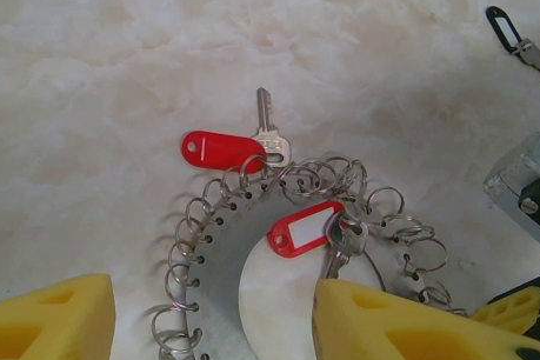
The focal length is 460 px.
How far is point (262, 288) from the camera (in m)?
0.239
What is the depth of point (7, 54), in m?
0.257
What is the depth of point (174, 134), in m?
0.263
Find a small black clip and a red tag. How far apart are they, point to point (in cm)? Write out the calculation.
Small black clip: at (494, 14), depth ≈ 38.5 cm
Red tag: at (295, 233), depth ≈ 25.0 cm
Gap across the image ≈ 24.6 cm
Depth gap = 38.5 − 25.0 = 13.5 cm
Straight-line distance = √(gap across the image² + depth gap²) = √(24.6² + 13.5²) = 28.1 cm
